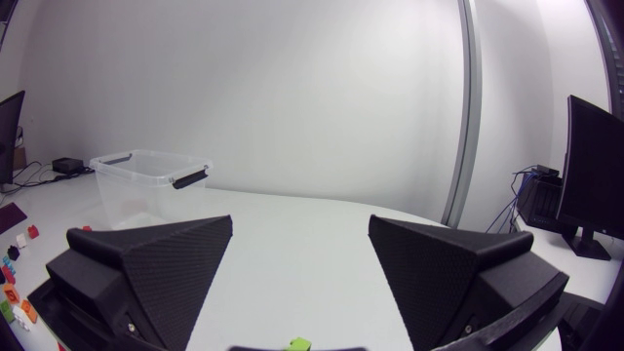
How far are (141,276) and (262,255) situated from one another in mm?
421

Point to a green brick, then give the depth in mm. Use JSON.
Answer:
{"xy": [298, 343], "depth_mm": 200}

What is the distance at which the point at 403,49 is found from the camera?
729 millimetres

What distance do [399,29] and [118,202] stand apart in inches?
41.78

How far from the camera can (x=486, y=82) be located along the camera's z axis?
0.750 meters

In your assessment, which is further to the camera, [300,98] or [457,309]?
[300,98]

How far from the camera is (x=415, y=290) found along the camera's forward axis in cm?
6.0

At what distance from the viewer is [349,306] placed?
0.301 m

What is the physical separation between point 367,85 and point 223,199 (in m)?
0.647

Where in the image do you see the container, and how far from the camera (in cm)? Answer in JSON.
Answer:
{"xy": [146, 180], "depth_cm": 29.6}

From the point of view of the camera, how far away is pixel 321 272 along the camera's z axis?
390 millimetres

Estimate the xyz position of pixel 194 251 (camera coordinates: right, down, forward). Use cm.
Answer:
(-3.8, 3.0, 6.7)

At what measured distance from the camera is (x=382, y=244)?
88mm

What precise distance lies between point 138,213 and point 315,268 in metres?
0.367

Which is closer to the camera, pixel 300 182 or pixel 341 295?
pixel 341 295

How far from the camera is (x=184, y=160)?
48.2 centimetres

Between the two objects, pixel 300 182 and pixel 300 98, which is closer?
pixel 300 98

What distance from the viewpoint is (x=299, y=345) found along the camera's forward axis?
19.7 centimetres

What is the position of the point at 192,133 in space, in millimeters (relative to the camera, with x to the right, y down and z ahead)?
(-425, -120, 773)
